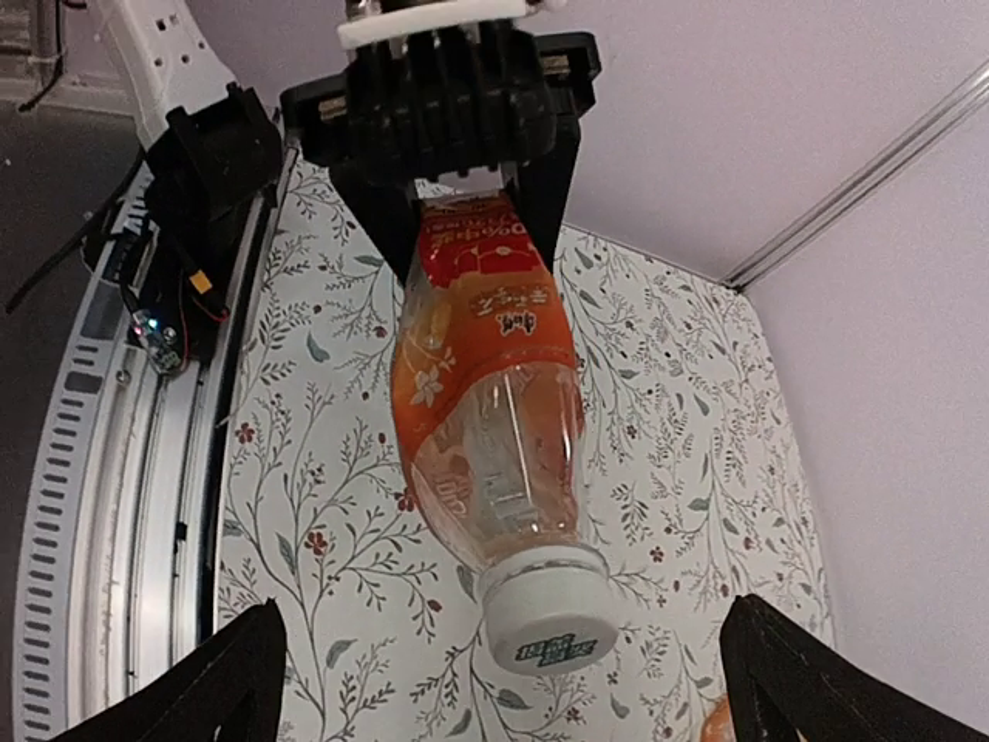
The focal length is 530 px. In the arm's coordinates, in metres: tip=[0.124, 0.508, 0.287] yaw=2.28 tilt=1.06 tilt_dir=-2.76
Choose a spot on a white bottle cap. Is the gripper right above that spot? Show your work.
White bottle cap: at (547, 602)
Going straight down, the gripper lands at: (500, 638)
Gap right in the picture ≈ 0.009 m
Gap up in the picture ≈ 0.007 m
Picture right, in the arm's axes = (cos(yaw), sin(yaw)) = (cos(2.28), sin(2.28)) = (-0.651, 0.759)
Picture up, in the arm's axes = (-sin(yaw), cos(yaw)) = (-0.759, -0.651)
Move = gap right * picture right + gap up * picture up = 0.009 * (-0.651, 0.759) + 0.007 * (-0.759, -0.651) = (-0.011, 0.002) m
New position = tip + move = (0.124, 0.508) + (-0.011, 0.002) = (0.113, 0.510) m
Length of the move = sqrt((-0.011)^2 + 0.002^2) = 0.011 m
Lined up (within 0.02 m)? 0.011 < 0.02, so yes
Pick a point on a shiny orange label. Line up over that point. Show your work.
Shiny orange label: at (489, 316)
Going straight down, the gripper lands at: (500, 638)
Gap right in the picture ≈ -0.001 m
Gap up in the picture ≈ 0.077 m
Picture right, in the arm's axes = (cos(yaw), sin(yaw)) = (cos(2.28), sin(2.28)) = (-0.651, 0.759)
Picture up, in the arm's axes = (-sin(yaw), cos(yaw)) = (-0.759, -0.651)
Move = gap right * picture right + gap up * picture up = -0.001 * (-0.651, 0.759) + 0.077 * (-0.759, -0.651) = (-0.058, -0.051) m
New position = tip + move = (0.124, 0.508) + (-0.058, -0.051) = (0.066, 0.457) m
Length of the move = sqrt((-0.058)^2 + (-0.051)^2) = 0.077 m
Lined up to begin with (within 0.02 m)? 0.077 >= 0.02, so no
